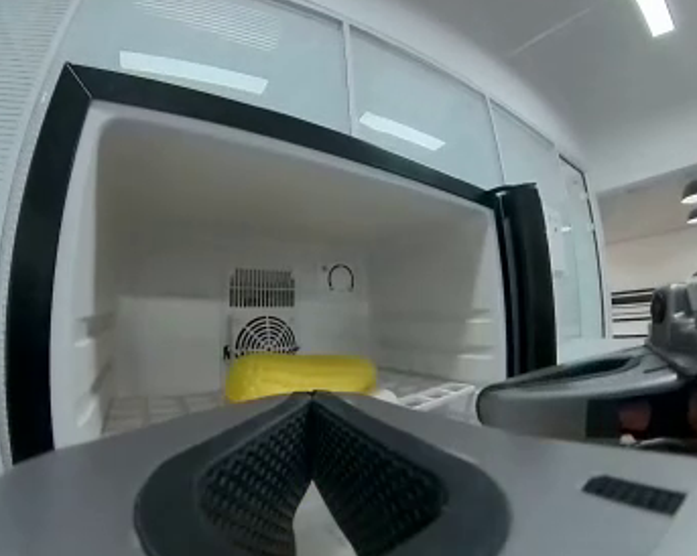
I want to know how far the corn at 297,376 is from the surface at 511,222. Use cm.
26.7 cm

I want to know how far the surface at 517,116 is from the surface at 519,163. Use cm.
42.6 cm

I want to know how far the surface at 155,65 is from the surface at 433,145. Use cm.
116.6 cm

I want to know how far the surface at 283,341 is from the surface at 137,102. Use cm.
30.7 cm

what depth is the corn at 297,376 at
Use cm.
22.2 cm

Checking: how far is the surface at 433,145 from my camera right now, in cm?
132.1 cm

